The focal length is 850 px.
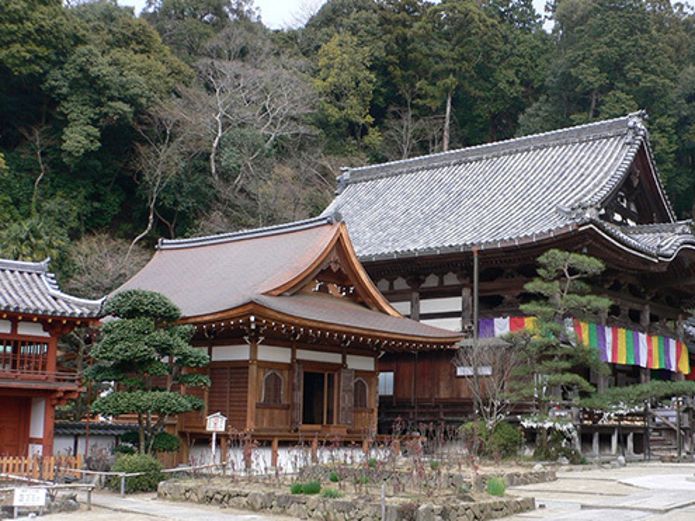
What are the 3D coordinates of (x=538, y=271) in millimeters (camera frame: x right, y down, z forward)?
(4971, 292, 21975)

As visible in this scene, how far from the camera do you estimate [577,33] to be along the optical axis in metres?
52.5

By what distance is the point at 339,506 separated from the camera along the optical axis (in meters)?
12.2

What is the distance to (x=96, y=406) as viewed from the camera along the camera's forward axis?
1619cm

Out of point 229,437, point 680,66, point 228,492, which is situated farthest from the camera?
point 680,66

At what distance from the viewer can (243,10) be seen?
2388 inches

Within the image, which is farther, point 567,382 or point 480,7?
point 480,7

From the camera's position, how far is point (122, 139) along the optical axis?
142 feet

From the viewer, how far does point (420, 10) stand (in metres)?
55.1

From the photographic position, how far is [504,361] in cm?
2157

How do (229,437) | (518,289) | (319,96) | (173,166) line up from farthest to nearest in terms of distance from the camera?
(319,96)
(173,166)
(518,289)
(229,437)

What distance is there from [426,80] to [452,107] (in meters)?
2.71

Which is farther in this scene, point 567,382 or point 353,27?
point 353,27

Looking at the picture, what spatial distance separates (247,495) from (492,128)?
46.5 meters

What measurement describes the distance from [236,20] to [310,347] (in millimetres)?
42939

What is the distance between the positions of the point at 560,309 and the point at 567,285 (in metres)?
0.76

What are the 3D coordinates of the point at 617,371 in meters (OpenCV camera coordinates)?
(8.76, 3.61, 27.29)

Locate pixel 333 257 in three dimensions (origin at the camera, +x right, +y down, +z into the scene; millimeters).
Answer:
(-344, -70, 21372)

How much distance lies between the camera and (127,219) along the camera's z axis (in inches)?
1740

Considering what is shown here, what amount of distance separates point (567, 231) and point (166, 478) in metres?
11.1

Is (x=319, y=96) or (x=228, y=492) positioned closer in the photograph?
(x=228, y=492)

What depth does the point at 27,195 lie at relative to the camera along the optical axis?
130 ft

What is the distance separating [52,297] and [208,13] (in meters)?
42.8
